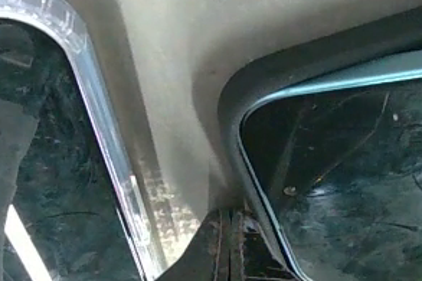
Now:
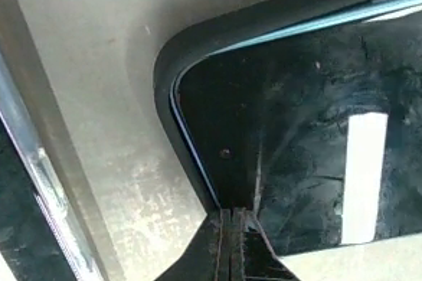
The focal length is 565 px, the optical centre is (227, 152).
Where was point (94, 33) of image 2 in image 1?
[197, 64]
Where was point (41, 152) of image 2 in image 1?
[132, 180]
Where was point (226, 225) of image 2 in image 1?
on the gripper
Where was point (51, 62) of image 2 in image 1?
[150, 91]
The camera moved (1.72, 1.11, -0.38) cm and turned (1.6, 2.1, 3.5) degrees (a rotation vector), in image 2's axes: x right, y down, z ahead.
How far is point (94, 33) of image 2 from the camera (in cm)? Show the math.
In image 1: (197, 64)
Lens distortion: small
With the camera's turn undone = (197, 64) rotated by (-1.6, -2.1, -3.5) degrees = (172, 82)
Disparity in x = 172 - 94 = 78 px
Pixels from centre = 172 - 227 = -55 px
Depth = (focal length * move right - pixels from centre * move ahead) / disparity = (565 * 1.72 - (-55) * (-0.38)) / 78 = (971.8 - 20.9) / 78 = 950.9 / 78 = 12.2 cm
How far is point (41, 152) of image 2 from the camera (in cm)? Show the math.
In image 1: (132, 180)
Lens distortion: small
With the camera's turn undone = (132, 180) rotated by (-1.6, -2.1, -3.5) degrees = (113, 203)
Disparity in x = 113 - 41 = 72 px
Pixels from centre = 113 - 227 = -114 px
Depth = (focal length * move right - pixels from centre * move ahead) / disparity = (565 * 1.72 - (-114) * (-0.38)) / 72 = (971.8 - 43.32) / 72 = 928.48 / 72 = 12.9 cm
